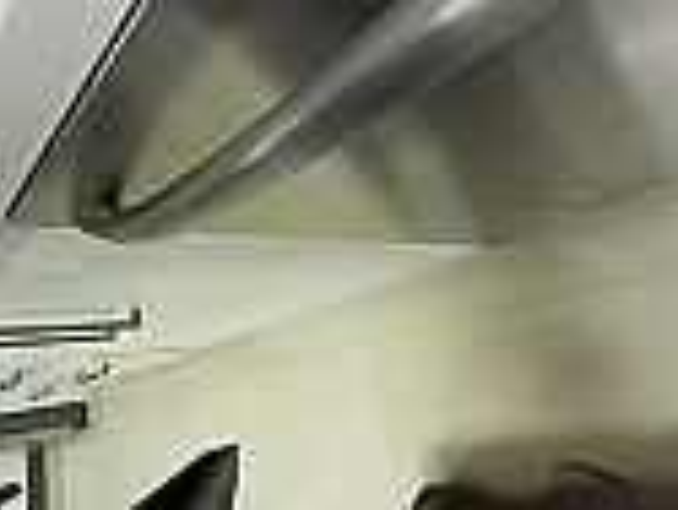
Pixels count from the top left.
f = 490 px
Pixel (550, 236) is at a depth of 0.881 m.
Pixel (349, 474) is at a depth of 1.179 m.
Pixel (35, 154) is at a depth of 0.251 m.
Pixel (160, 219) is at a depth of 0.257 m.
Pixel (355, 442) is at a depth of 1.168 m.
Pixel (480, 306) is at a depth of 0.962 m.
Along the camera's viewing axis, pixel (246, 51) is 0.213 m out.
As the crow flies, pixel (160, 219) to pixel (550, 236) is 0.780 m.
